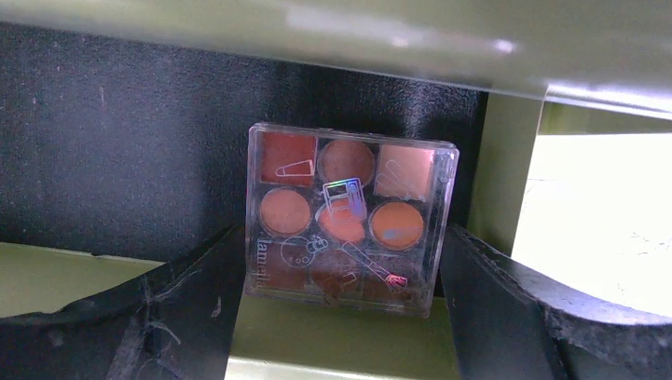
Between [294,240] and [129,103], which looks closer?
[294,240]

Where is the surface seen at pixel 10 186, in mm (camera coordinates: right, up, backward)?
(-147, 2, -184)

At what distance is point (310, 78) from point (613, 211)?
6.08 inches

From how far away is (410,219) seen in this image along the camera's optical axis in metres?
0.140

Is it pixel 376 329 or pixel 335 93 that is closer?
pixel 376 329

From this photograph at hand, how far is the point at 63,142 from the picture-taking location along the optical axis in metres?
0.179

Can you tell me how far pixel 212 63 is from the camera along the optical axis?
0.169 m

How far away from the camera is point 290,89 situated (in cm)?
16.9

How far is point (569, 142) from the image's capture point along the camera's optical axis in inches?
7.23

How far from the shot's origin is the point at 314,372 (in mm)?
127

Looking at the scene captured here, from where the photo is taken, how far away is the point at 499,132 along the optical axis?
14.7 centimetres

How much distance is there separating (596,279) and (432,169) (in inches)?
4.70

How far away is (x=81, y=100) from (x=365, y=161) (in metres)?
0.129

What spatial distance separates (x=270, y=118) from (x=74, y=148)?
0.089 metres

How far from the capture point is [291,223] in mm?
142

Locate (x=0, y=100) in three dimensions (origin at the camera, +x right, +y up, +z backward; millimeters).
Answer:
(-146, 39, -177)

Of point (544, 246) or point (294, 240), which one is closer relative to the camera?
point (294, 240)

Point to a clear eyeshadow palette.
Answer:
(349, 211)
